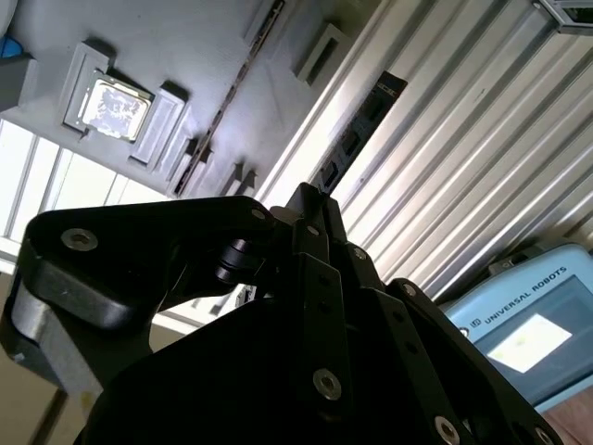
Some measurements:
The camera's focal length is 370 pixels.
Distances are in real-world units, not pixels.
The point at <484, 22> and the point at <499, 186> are 0.127 m apart.
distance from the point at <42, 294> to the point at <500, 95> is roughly 0.288 m
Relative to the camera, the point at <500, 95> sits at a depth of 0.257 m.
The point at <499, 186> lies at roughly 0.296 m from the camera.
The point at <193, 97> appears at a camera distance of 0.236 m.
